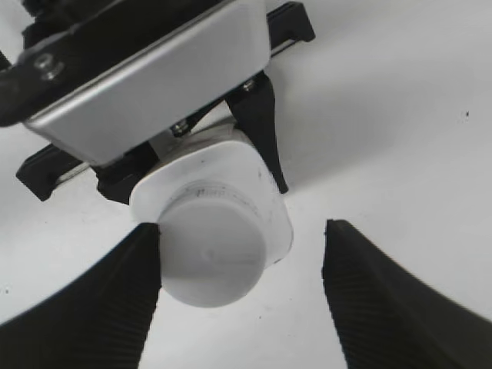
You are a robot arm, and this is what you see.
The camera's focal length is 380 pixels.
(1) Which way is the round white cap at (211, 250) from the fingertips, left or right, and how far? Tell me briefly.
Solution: Maybe 0.4in left.
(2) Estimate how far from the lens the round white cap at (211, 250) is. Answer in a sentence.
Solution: Its depth is about 4.8in.
